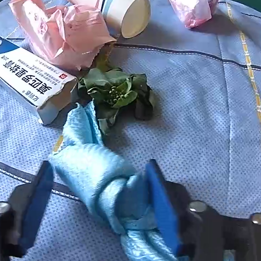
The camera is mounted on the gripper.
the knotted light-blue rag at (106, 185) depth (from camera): 0.106 meters.
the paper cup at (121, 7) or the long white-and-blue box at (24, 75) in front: The long white-and-blue box.
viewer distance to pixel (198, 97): 0.183 meters.
